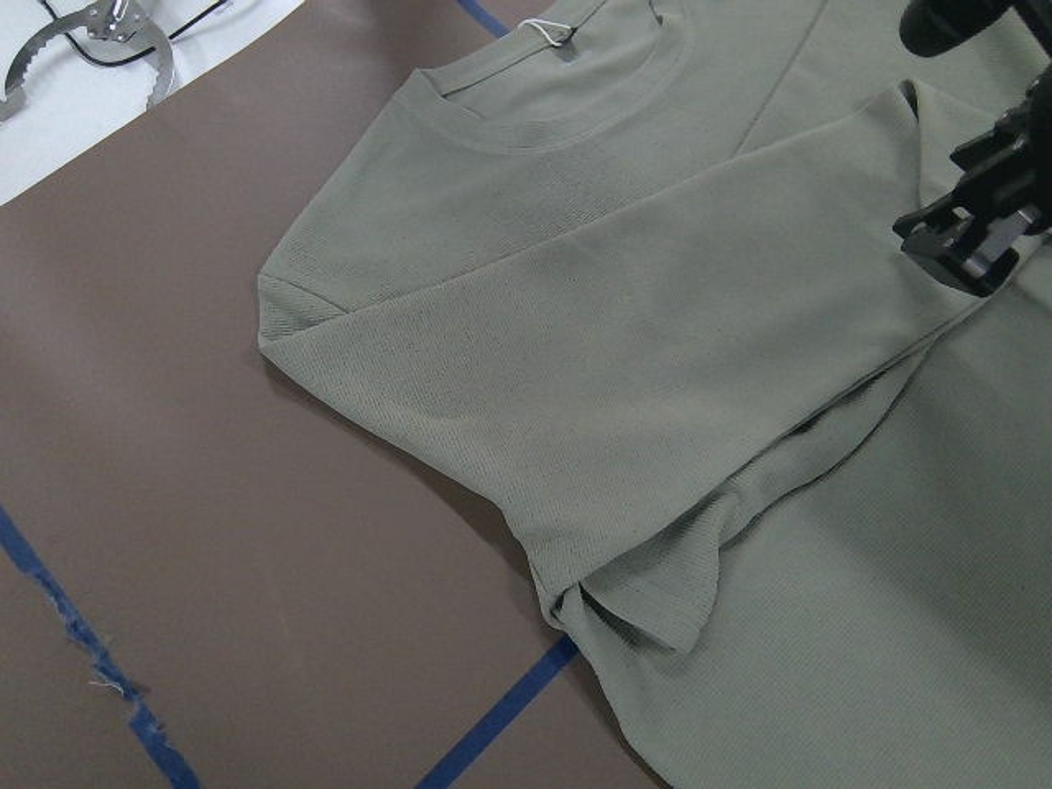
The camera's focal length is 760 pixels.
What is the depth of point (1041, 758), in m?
0.331
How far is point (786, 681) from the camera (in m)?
0.344
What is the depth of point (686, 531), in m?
0.364
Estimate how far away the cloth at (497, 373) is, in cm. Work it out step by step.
Actual span ≈ 32.8 cm
Edge pixels: (269, 358), (897, 402)
Span in the image = √((897 − 269)² + (402 − 358)²) = 630 px
Distance from the camera = focal length × actual span / span in the image = 760 × 32.8 / 630 = 39.6 cm
